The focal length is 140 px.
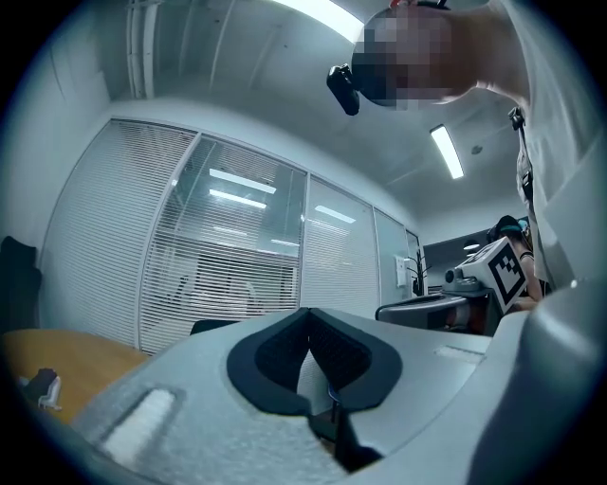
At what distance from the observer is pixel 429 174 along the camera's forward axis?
1.990 m

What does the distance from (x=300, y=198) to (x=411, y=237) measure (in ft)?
8.151

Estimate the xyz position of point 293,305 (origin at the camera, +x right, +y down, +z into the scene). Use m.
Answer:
(-0.078, 0.471, 0.988)

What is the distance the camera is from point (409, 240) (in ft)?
7.691

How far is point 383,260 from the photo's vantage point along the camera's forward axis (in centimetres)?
167.2

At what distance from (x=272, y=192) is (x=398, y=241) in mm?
2012

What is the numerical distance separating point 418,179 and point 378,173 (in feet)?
2.851

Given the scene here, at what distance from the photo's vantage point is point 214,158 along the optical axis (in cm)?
90.7

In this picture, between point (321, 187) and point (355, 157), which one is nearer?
point (321, 187)

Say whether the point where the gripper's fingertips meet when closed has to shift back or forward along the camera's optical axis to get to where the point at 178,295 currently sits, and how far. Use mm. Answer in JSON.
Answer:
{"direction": "forward", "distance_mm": 528}

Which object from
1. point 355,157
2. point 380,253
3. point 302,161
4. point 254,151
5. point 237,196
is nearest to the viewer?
point 237,196

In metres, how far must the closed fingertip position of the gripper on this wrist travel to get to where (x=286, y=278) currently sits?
0.938

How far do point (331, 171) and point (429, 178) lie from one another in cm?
212.7

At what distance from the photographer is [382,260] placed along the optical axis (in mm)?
1659

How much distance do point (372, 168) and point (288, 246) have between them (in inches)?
79.31

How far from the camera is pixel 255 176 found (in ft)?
3.467

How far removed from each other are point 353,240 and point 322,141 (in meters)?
1.288

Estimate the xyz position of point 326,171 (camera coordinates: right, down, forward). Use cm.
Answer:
(24.8, -76.6, 148.4)

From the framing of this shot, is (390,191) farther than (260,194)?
Yes

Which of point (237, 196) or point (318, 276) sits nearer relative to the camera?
point (237, 196)

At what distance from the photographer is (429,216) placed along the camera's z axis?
2651 mm

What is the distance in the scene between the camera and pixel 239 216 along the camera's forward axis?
3.065ft

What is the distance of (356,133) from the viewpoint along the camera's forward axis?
1692 millimetres

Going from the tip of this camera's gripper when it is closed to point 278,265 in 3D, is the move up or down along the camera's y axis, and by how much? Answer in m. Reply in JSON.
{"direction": "down", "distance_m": 0.124}

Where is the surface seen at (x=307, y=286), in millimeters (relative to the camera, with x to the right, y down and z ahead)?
(27, 351, 1068)

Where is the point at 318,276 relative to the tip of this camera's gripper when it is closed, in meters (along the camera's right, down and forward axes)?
(0.105, 0.233, 1.028)

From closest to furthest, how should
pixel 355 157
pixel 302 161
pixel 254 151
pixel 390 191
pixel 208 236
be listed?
pixel 208 236
pixel 254 151
pixel 302 161
pixel 355 157
pixel 390 191
